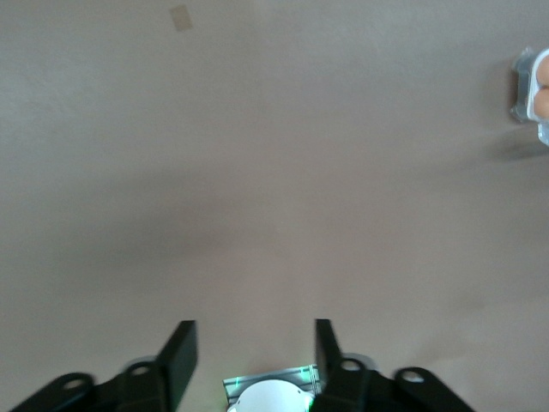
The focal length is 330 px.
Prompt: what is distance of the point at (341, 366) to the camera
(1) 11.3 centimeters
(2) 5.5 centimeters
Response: 1

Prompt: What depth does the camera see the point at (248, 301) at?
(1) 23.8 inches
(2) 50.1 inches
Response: 1

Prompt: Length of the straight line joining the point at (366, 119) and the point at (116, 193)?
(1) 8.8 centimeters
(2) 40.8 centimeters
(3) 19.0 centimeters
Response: 2

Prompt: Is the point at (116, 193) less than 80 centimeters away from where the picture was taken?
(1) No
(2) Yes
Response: 2

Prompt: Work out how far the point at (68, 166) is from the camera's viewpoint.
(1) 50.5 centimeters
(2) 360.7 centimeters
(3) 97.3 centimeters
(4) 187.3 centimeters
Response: 1

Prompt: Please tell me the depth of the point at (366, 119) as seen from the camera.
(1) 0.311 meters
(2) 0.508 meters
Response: 2

